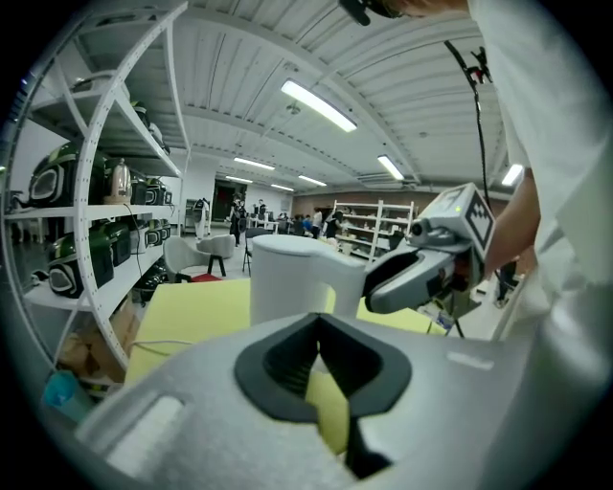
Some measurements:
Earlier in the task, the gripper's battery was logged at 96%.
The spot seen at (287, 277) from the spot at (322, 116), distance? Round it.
About 10 ft.
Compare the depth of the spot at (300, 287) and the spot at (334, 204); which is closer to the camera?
The spot at (300, 287).
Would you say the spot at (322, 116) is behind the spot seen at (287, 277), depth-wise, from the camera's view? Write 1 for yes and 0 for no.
1
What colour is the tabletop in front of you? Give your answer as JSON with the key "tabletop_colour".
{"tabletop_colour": "yellow"}
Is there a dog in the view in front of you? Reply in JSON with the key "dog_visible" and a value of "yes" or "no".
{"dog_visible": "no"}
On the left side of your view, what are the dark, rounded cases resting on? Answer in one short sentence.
They are resting on the shelves of a metal rack.
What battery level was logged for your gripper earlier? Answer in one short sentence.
The battery level was logged at 96%.
